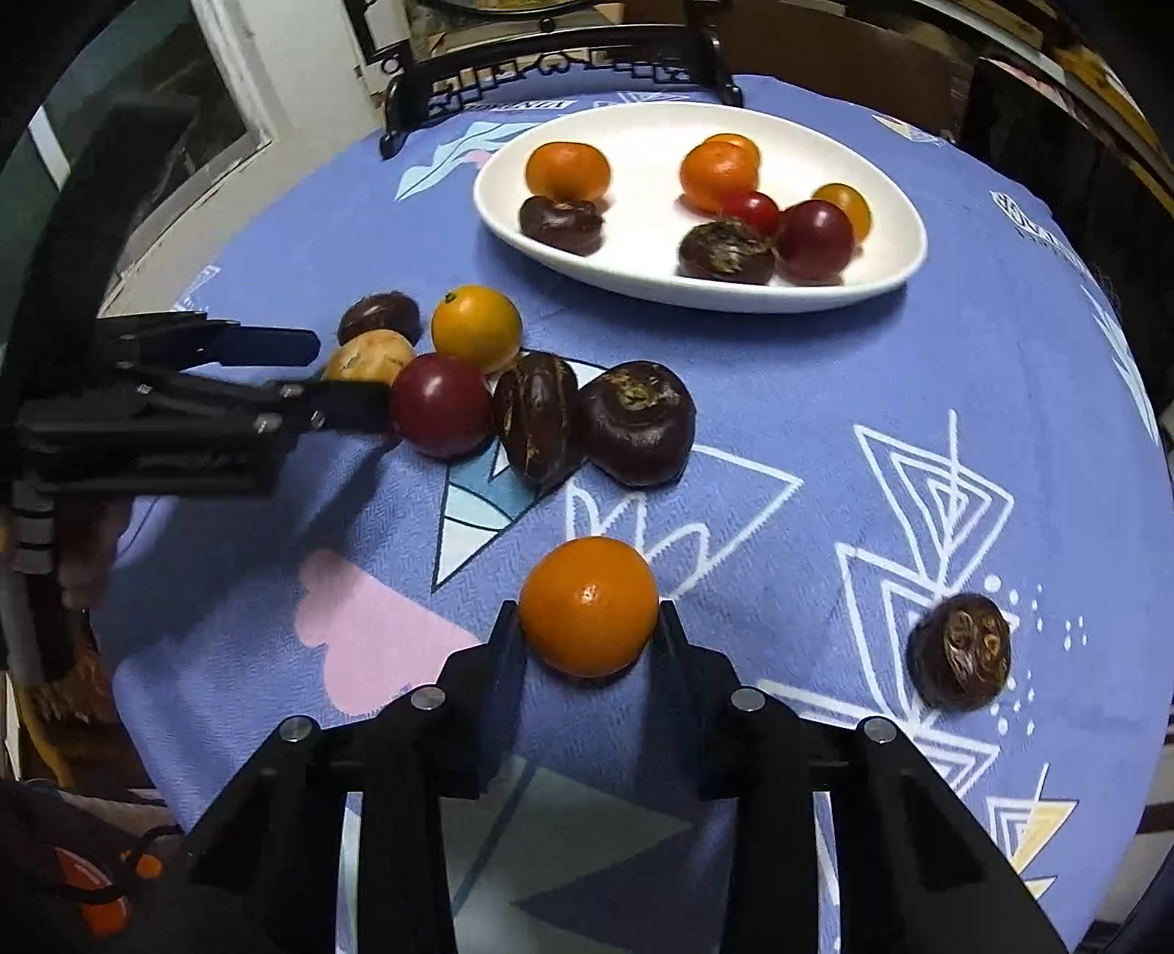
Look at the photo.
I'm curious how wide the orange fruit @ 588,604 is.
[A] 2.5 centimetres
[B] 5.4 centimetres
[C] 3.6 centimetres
C
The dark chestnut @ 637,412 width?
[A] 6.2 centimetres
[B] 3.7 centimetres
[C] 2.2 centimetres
B
